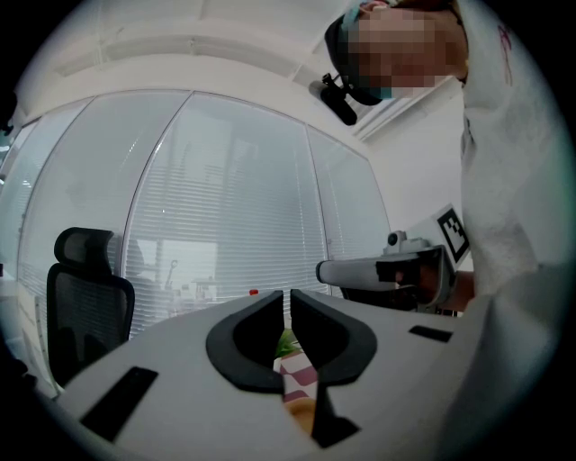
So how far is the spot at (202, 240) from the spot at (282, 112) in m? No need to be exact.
about 1.29 m
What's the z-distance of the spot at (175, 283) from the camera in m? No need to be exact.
about 0.45 m
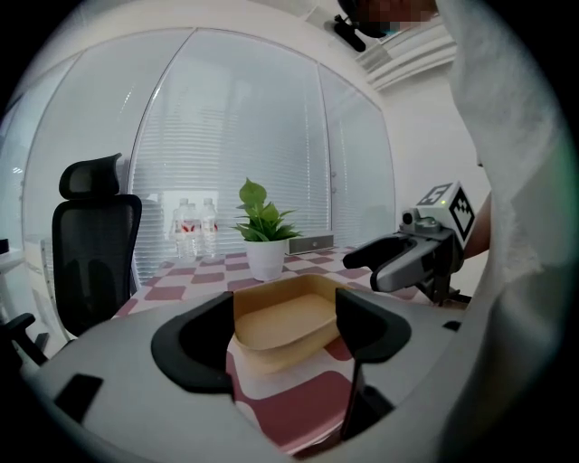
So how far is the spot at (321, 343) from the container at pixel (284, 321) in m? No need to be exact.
about 0.07 m
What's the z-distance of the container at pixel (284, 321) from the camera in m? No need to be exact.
about 0.17 m
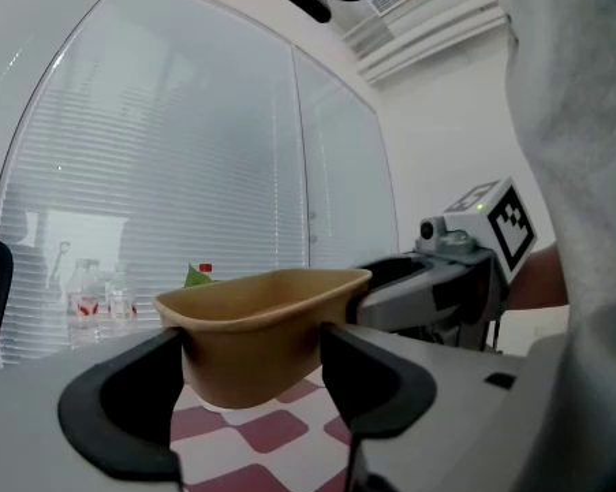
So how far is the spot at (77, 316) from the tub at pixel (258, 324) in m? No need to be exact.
about 0.46 m
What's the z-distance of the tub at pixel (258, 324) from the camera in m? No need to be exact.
about 0.08 m
